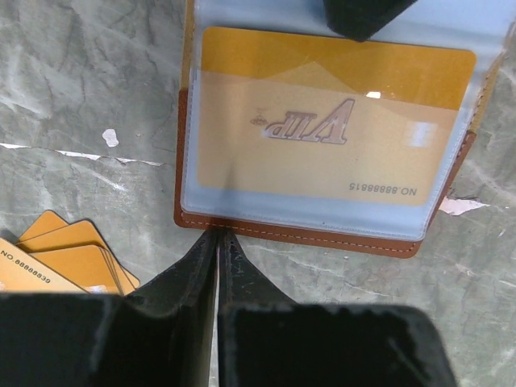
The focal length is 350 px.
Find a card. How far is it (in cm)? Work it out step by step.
Location: (328, 117)
Opposite edges: (200, 106), (452, 130)
Apparent span = √((452 - 200)² + (130 - 106)²) = 253 px
Real span ≈ 8.6 cm
Depth = focal length · real span / apparent span = 350 · 8.6 / 253 = 11.9 cm
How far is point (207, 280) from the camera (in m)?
0.095
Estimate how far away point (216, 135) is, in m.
0.121
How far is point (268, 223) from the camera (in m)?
0.137
